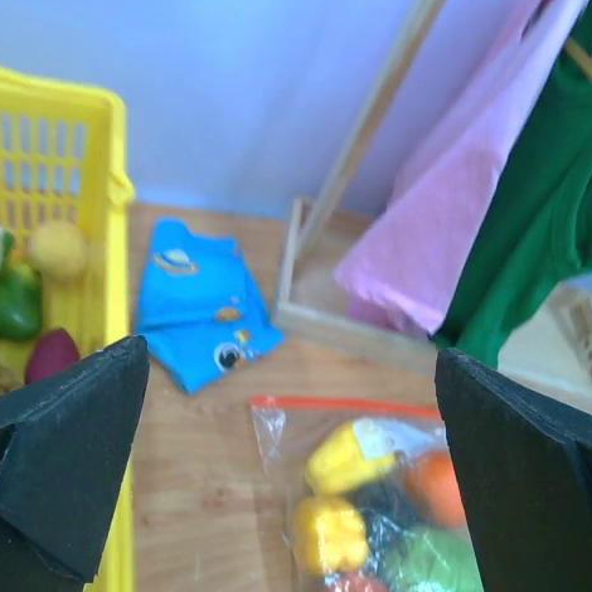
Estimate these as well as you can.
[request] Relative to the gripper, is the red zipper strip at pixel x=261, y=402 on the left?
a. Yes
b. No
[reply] a
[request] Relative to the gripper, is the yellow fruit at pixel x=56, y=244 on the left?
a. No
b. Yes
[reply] b
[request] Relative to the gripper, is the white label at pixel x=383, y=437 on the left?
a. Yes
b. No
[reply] b
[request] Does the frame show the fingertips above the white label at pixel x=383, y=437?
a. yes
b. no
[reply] a
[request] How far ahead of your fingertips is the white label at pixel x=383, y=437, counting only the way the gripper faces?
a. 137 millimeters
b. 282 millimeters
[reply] a
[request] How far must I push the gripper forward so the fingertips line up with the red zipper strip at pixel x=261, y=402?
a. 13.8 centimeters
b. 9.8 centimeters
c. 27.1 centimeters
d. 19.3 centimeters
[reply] d
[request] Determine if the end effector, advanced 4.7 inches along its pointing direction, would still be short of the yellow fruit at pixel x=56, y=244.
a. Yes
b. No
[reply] a
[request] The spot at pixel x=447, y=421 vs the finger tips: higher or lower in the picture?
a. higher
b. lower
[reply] b
